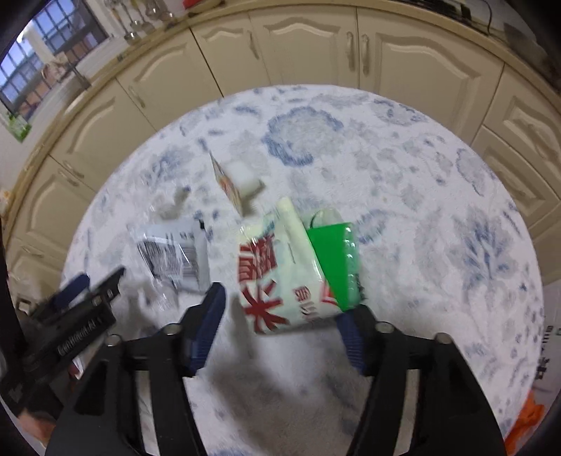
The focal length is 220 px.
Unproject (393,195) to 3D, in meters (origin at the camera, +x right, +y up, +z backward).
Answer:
(0.084, 0.025, -0.137)

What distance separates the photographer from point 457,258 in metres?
0.108

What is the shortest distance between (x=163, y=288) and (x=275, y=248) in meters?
0.104

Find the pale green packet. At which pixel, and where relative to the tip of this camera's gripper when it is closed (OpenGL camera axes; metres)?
(291, 274), offset (0.006, 0.017, 0.035)

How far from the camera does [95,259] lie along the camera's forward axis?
7.26 inches

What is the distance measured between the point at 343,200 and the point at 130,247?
19.3cm

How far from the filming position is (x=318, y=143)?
17.0 cm

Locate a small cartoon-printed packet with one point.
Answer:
[228,186]

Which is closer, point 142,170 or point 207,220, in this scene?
point 207,220

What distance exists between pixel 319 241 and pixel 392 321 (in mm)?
72

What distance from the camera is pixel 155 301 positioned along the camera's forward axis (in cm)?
14.7

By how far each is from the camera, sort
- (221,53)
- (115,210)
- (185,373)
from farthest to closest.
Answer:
(221,53), (115,210), (185,373)

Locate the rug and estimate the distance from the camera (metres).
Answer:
[421,246], 0.119 metres

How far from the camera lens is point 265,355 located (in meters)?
0.115

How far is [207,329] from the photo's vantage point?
8.3 cm

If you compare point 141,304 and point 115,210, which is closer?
point 141,304

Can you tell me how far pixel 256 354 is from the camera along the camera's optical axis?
0.117 m

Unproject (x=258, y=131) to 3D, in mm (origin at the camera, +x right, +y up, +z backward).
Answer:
(-16, 95, -192)

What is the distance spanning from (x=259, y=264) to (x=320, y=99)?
0.185 metres

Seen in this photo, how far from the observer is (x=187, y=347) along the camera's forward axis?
6.7 cm
